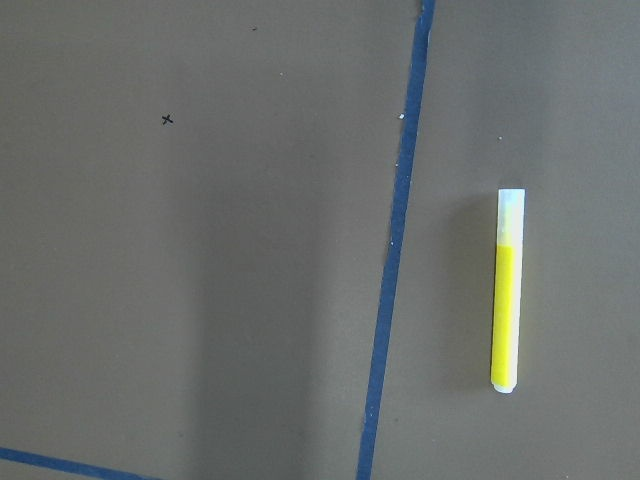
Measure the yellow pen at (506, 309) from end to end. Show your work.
Physical size ~ 13.1 cm
Edges: (503, 392), (511, 189)
Size in the image = sqrt((511 - 503)**2 + (392 - 189)**2) = 203 px
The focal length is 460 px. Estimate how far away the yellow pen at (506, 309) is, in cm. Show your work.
Depth = focal length * physical size / size in the image = 460 * 13.1 / 203 = 29.7 cm
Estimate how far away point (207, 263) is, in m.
0.325
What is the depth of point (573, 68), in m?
0.282
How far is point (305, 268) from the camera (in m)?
0.317
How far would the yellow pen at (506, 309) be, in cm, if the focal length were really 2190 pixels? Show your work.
Depth = focal length * physical size / size in the image = 2190 * 13.1 / 203 = 141.3 cm
